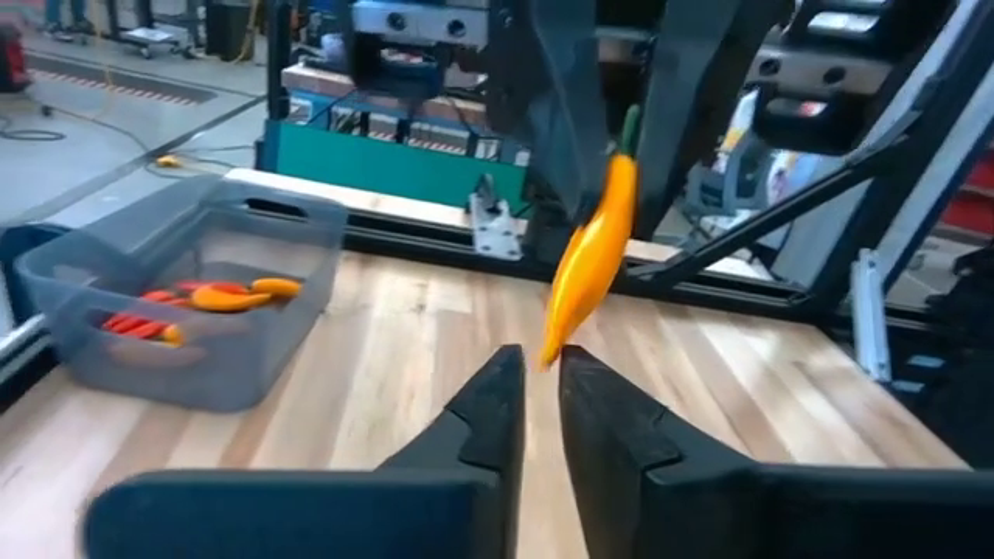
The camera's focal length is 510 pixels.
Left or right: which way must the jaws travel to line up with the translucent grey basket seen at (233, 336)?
Left
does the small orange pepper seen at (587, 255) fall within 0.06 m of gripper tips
Yep
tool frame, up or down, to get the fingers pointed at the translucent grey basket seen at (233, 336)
Down
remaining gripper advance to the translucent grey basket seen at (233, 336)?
Around 6.9 in
